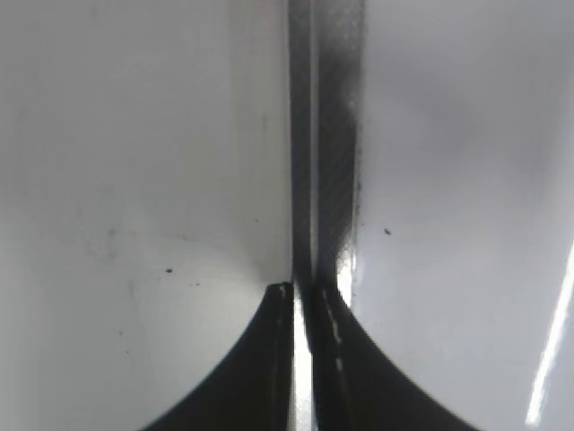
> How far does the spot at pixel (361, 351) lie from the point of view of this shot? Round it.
~8 cm.
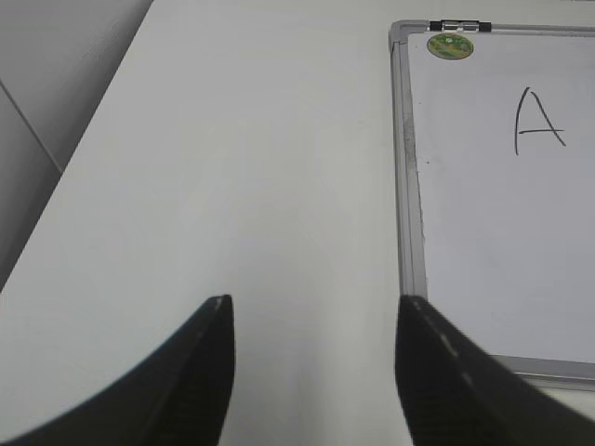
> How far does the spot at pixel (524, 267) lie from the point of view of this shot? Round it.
~39 cm.
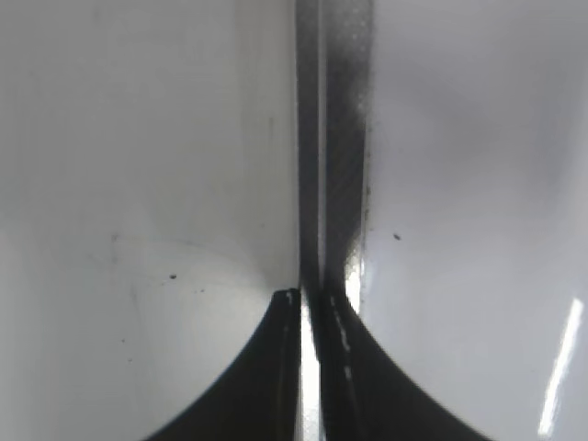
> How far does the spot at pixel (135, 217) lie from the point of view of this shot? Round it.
~12 cm.
